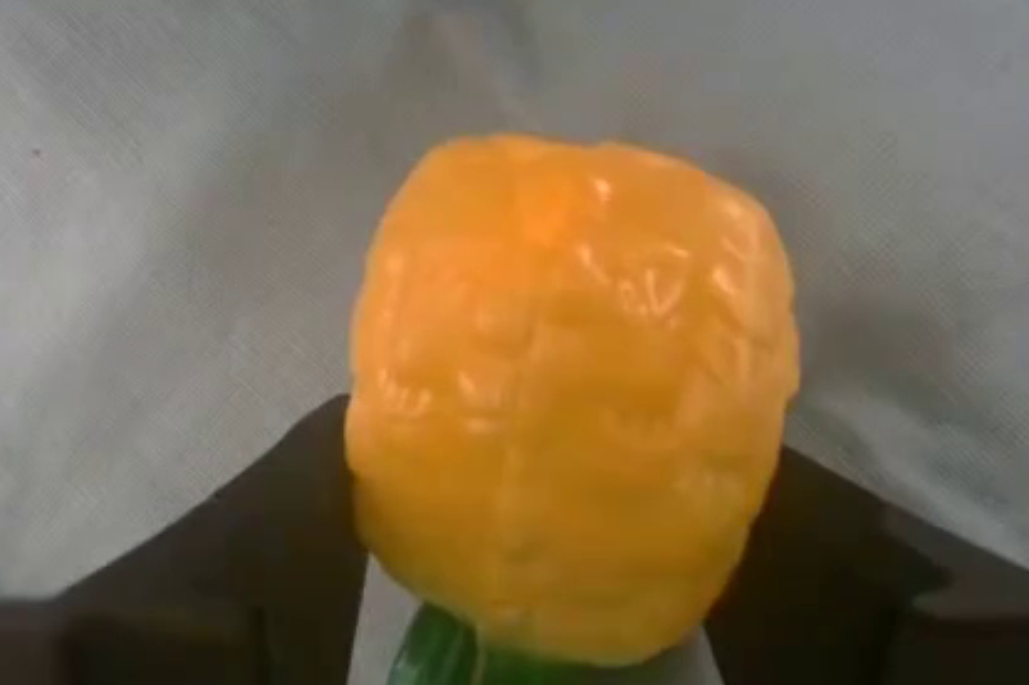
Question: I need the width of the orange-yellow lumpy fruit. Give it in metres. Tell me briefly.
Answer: I'd estimate 0.042 meters.

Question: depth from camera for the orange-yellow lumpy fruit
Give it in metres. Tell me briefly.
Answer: Close to 0.068 meters.

